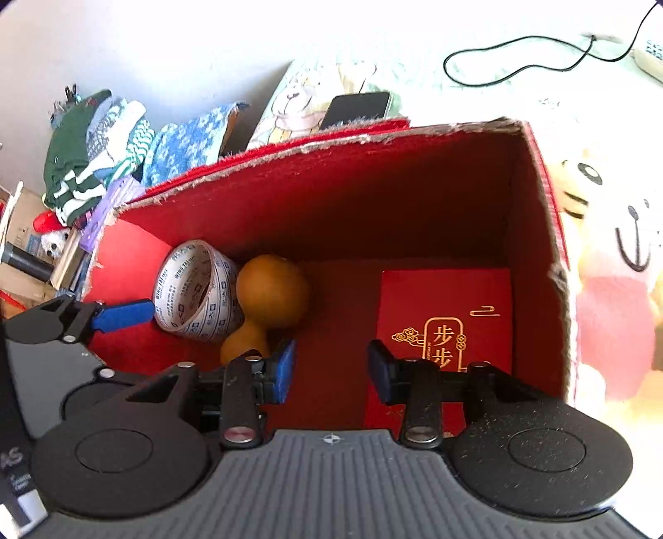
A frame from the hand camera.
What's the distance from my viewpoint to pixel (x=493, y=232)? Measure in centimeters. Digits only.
17.3
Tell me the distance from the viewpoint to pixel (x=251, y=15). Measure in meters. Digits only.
0.360
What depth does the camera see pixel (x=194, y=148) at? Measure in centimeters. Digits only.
45.5
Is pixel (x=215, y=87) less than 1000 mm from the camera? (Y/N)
Y
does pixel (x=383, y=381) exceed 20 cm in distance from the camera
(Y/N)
N
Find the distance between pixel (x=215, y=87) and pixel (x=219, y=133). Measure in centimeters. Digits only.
18.3
